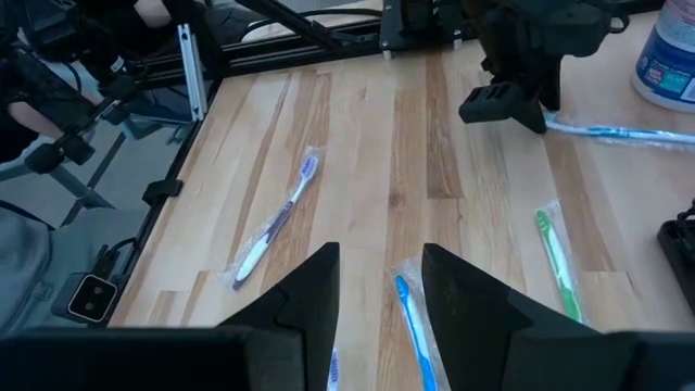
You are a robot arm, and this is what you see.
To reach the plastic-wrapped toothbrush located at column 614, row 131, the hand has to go right.
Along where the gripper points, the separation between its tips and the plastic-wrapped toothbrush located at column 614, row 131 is 28.9 centimeters.
